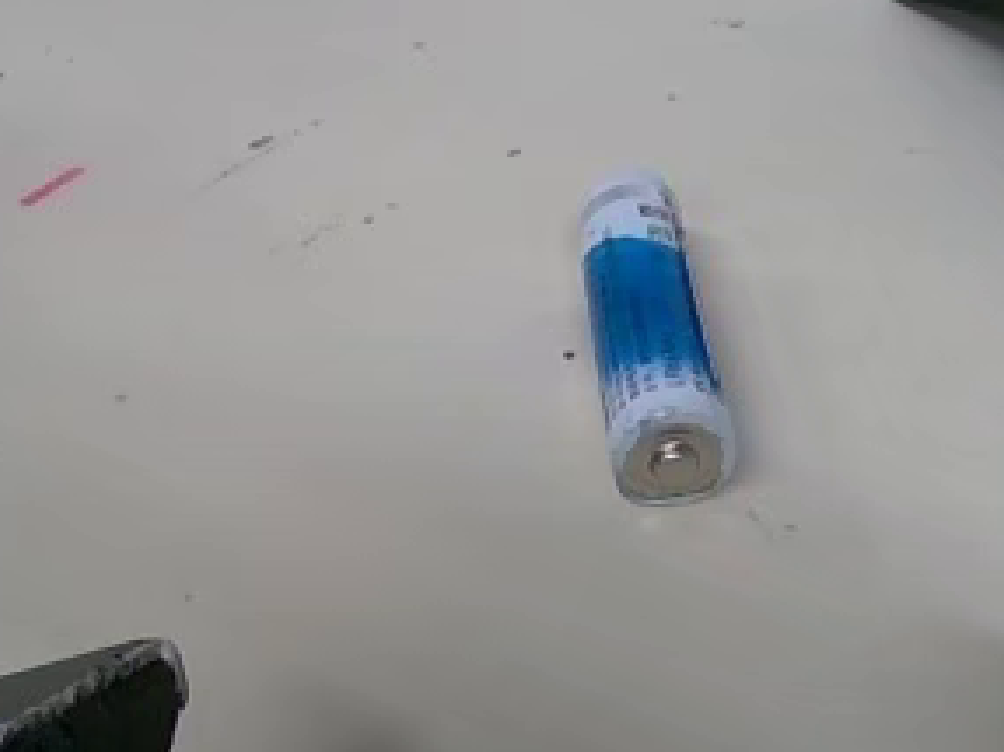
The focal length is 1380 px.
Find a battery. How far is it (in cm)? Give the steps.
Position in the image: (655, 379)
Endpoints: (594, 356), (703, 329)
Span in the image = sqrt((703 - 594)^2 + (356 - 329)^2) = 112 px
True span ≈ 1.3 cm
Depth = focal length * true span / span in the image = 1380 * 1.3 / 112 = 16.0 cm
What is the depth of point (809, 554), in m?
0.147
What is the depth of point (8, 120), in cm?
22.2
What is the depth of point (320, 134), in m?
0.213
